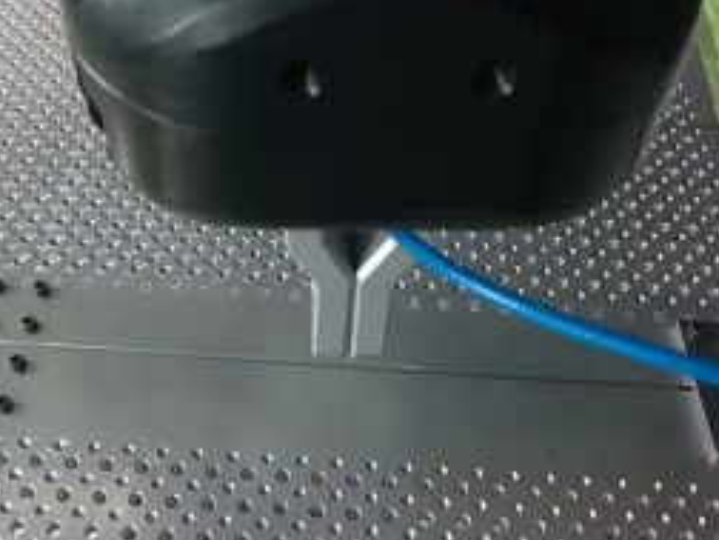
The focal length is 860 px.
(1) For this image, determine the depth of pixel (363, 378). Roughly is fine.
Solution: 53 centimeters
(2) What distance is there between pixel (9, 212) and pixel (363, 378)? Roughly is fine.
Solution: 28 centimeters
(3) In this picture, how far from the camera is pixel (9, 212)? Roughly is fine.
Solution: 60 centimeters
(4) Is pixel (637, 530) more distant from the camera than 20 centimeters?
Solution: yep
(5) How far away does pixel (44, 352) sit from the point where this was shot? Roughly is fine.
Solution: 53 centimeters
